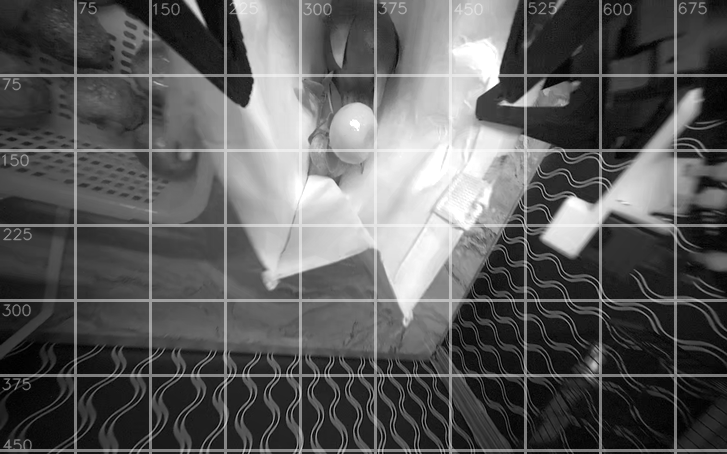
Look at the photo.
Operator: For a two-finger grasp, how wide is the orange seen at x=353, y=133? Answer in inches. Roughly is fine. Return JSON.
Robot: {"result_in": 2}
